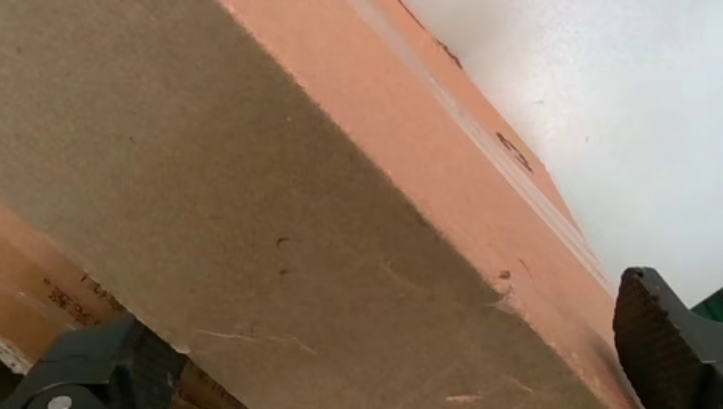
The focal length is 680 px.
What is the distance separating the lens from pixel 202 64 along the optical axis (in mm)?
98

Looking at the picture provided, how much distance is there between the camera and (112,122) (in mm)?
103

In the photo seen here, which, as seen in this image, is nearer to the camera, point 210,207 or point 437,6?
point 210,207

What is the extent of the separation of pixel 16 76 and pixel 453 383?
0.09m

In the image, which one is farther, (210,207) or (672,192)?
(672,192)

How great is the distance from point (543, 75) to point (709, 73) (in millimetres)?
90

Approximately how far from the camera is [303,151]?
0.10 meters

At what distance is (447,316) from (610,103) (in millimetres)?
295

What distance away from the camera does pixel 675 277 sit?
42.2 cm

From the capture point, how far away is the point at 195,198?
0.11 meters

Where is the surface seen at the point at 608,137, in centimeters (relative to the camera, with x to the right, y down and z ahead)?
(13.7, -3.7, 38.2)

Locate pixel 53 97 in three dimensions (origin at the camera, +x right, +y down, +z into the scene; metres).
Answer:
(-0.046, -0.016, 0.101)

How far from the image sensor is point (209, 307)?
0.383ft

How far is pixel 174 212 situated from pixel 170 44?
0.089 ft

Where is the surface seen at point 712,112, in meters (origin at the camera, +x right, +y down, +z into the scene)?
(0.193, -0.050, 0.379)

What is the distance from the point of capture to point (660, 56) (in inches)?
14.35

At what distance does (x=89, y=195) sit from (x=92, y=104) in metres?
0.01

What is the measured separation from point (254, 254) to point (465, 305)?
0.04 meters

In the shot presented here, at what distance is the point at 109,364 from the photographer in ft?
0.38

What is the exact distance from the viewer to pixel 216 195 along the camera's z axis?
108 millimetres
